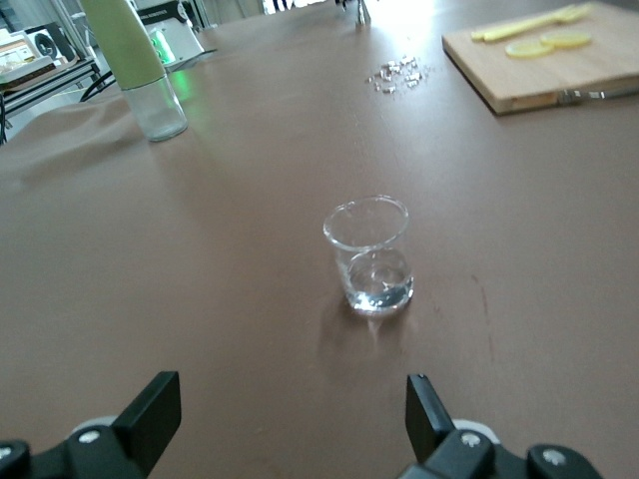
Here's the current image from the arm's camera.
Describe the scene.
A small clear glass stands on a brown table in front of two black gripper fingers. A cutting board with yellow slices and a yellow-handled utensil is at the upper right, near a scatter of small shiny pieces. A bottle with a green sleeve stands at the upper left, with some equipment behind it.
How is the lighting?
Light comes from the far side and leaves a bright glare on the tabletop.
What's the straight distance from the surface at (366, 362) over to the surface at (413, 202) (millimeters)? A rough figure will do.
158
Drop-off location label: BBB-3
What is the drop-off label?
The drop-off label is BBB-3.
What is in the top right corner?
A wooden cutting board
